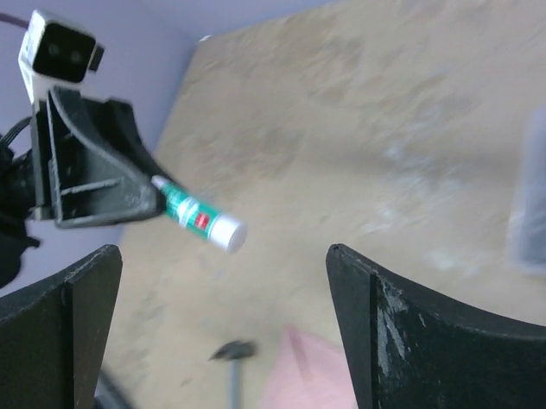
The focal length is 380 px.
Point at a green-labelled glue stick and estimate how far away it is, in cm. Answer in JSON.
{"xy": [222, 229], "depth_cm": 21.1}
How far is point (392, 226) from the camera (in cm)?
39.4
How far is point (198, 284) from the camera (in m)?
0.59
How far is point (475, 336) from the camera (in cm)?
6.3
